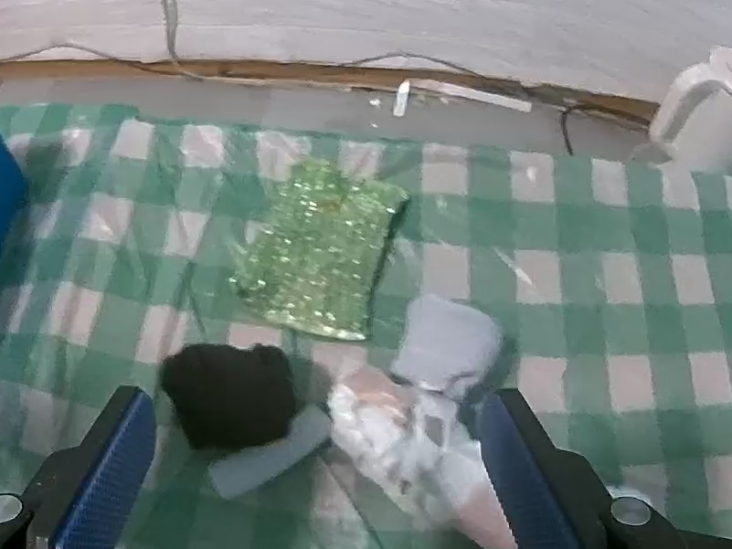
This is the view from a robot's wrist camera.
Operator: If both were identical tools, which would look smaller to this wrist camera, the blue-grey sponge or the white kettle?
Robot: The white kettle
Operator: Rotate this picture by 180°. Which side is the blue-grey sponge on relative to the pale blue sock at [453, 344], left or right?
Robot: Right
Operator: Relative to the white kettle, does the blue-grey sponge belong to the foreground or the background of the shot?
Robot: The foreground
Operator: If this shot were printed on clear film and looked at from the back, would the blue-grey sponge appear on the left or right of the pale blue sock at [453, 344]?
Robot: Right
